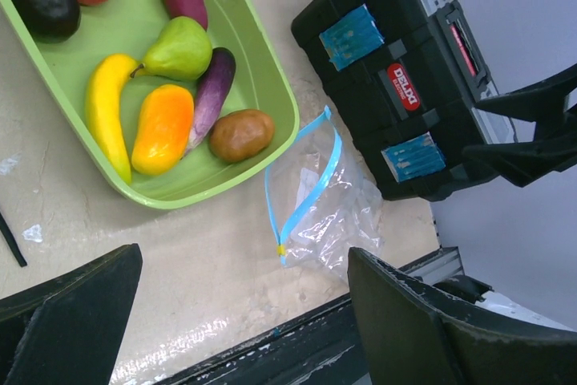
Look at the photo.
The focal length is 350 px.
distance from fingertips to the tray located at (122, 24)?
0.395 meters.
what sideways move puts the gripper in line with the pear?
Left by 0.089 meters.
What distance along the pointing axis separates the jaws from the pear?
0.299 meters.
